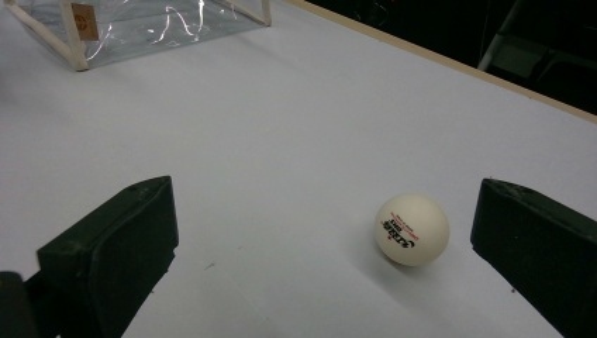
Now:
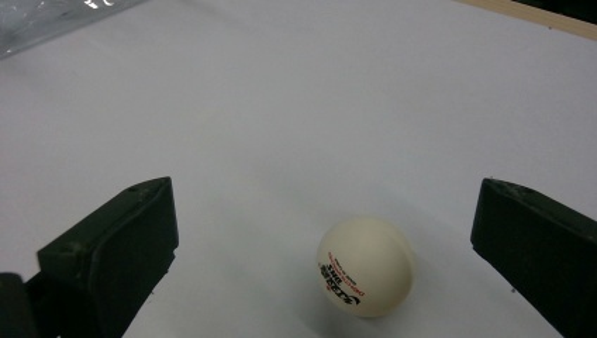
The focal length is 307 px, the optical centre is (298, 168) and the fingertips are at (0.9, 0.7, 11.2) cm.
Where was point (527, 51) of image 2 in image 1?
[514, 111]
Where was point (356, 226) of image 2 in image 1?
[408, 197]
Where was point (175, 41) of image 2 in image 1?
[241, 71]
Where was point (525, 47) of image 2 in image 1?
[513, 108]
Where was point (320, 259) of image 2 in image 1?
[381, 219]
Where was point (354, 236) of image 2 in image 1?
[410, 201]
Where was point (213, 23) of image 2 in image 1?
[271, 62]
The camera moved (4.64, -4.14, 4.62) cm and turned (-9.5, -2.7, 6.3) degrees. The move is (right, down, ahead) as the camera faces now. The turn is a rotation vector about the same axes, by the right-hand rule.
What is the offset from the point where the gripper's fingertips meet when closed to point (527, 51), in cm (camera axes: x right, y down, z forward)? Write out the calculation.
Same point in image 1: (514, 111)
Lens distortion: small
Without the rotation = (514, 111) rotated by (9.5, 2.7, -6.3) degrees = (538, 26)
Parallax in y = 26 - 51 = -25 px
Pixels from centre = 26 - 168 = -142 px
Depth = (focal length * move down - pixels from centre * move ahead) / parallax = (307 * (-4.14) - (-142) * 4.62) / (-25) = (-1270.98 - (-656.04)) / (-25) = -614.94 / (-25) = 24.6 cm
Right of the camera ~ 18.6 cm
Down from the camera ~ -9.5 cm
From the fingertips = (right, down, depth) - fingertips = (18.6, -9.5, 24.6) - (0.9, 0.7, 11.2) = (17.7, -10.2, 13.4) cm
If I closed now, would that point be between the fingertips? no
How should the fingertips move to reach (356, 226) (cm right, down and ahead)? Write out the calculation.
Same point in image 1: (408, 197)
Lens distortion: small
Without the rotation = (408, 197) rotated by (9.5, 2.7, -6.3) degrees = (425, 133)
Parallax in y = 133 - 226 = -93 px
Pixels from centre = 133 - 168 = -35 px
Depth = (focal length * move down - pixels from centre * move ahead) / parallax = (307 * (-4.14) - (-35) * 4.62) / (-93) = (-1270.98 - (-161.7)) / (-93) = -1109.28 / (-93) = 11.9 cm
Right of the camera = (x - centre x) * depth / focal length = (356 - 298) * 11.9 / 307 = 2.2 cm
Down from the camera = (y - centre y) * depth / focal length = (226 - 168) * 11.9 / 307 = 2.2 cm
From the fingertips = (right, down, depth) - fingertips = (2.2, 2.2, 11.9) - (0.9, 0.7, 11.2) = (1.3, 1.5, 0.7) cm
If I closed now, would that point be between the fingertips? maybe
